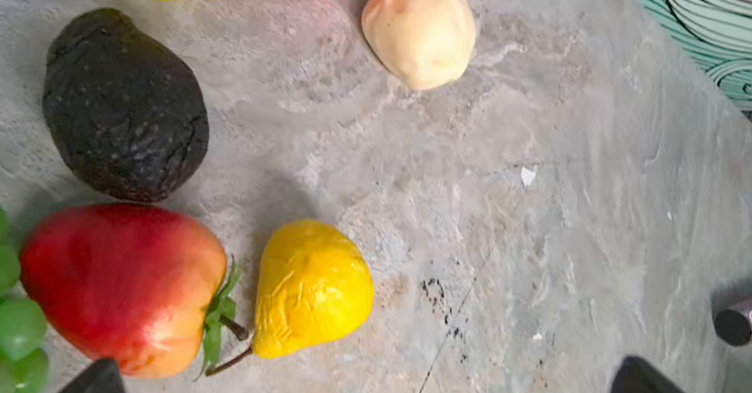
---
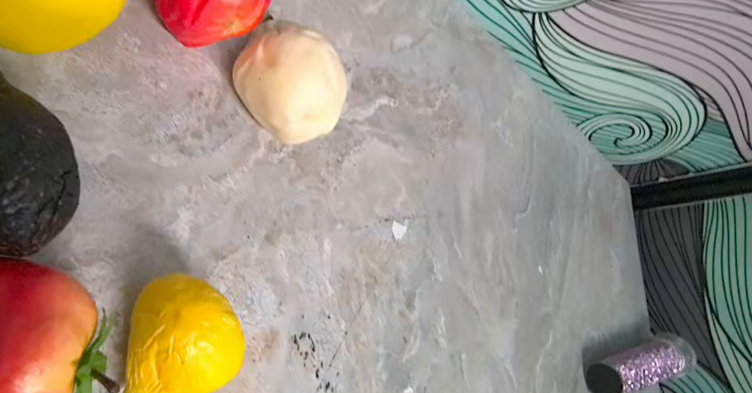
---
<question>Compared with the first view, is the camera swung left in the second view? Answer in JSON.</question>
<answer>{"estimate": "no"}</answer>
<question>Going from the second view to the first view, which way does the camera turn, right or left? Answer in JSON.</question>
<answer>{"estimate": "left"}</answer>
